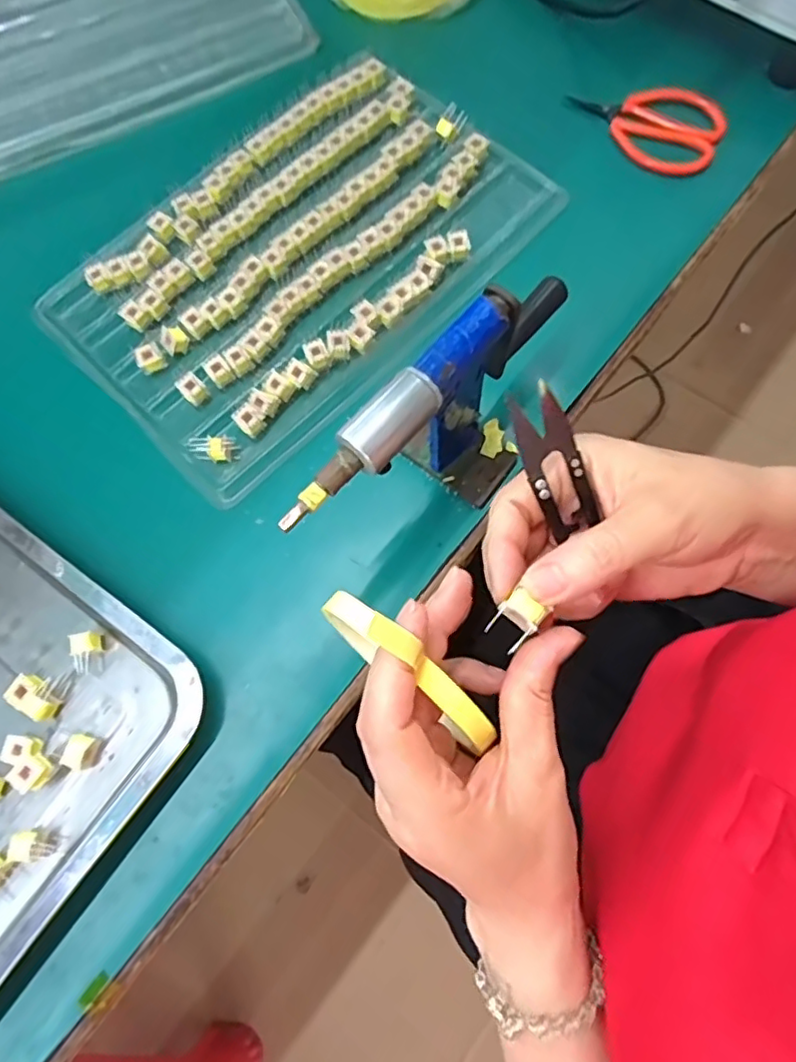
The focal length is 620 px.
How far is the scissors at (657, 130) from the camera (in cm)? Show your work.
Opposite edges: (568, 102), (716, 103)
True size across the view ≈ 11.0 cm
Size in the image = √((716 − 568)² + (103 − 102)²) = 148 px
Distance = focal length × true size ÷ size in the image = 620 × 11.0 ÷ 148 = 46.1 cm
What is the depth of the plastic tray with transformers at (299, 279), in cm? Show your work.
Opposite edges: (127, 411), (485, 134)
True size across the view ≈ 31.2 cm
Size in the image = √((485 − 127)² + (411 − 134)²) = 453 px
Distance = focal length × true size ÷ size in the image = 620 × 31.2 ÷ 453 = 42.7 cm
